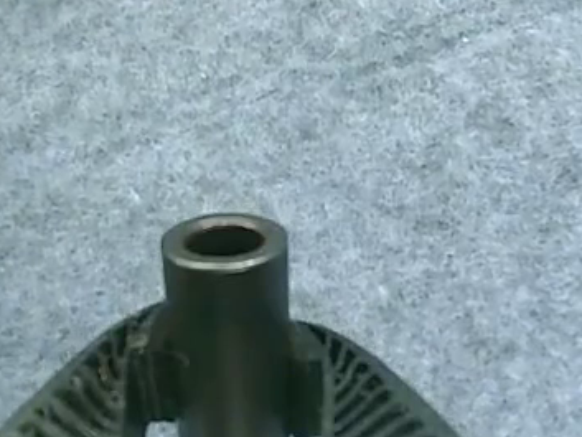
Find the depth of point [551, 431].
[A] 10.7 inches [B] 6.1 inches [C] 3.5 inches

[B]

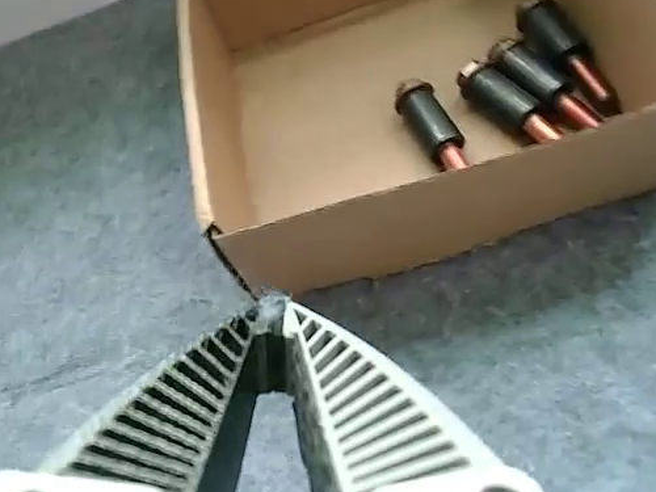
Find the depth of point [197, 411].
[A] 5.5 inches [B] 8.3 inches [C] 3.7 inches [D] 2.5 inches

[C]

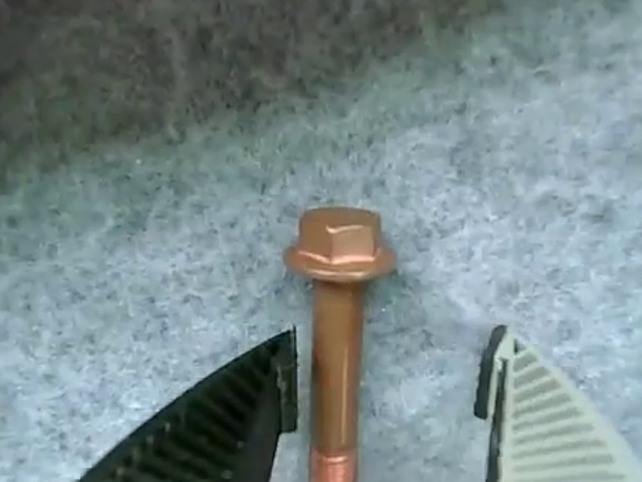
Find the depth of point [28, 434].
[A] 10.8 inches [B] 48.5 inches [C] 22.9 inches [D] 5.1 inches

[D]

